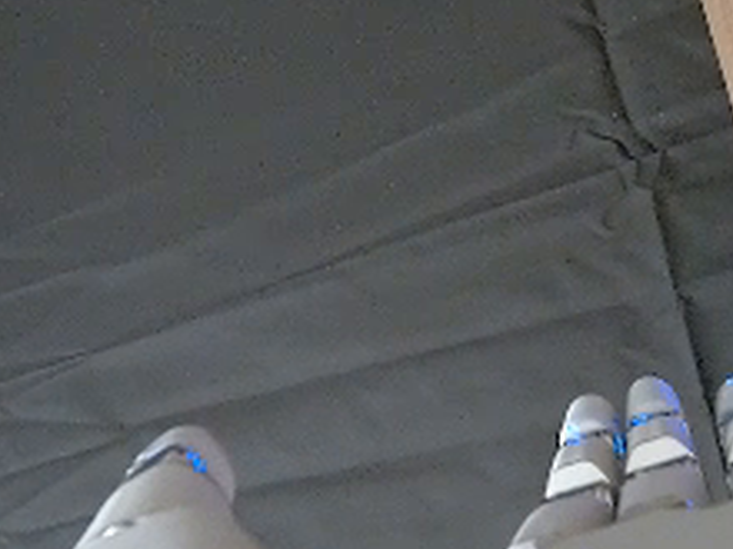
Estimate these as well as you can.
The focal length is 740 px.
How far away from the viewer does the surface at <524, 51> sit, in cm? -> about 67.4 cm
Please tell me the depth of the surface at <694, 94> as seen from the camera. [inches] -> about 23.3 in
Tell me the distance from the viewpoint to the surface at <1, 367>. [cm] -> about 88.4 cm
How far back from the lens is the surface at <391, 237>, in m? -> about 0.709 m
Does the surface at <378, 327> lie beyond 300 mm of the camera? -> yes
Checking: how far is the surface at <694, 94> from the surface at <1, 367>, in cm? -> about 77.6 cm
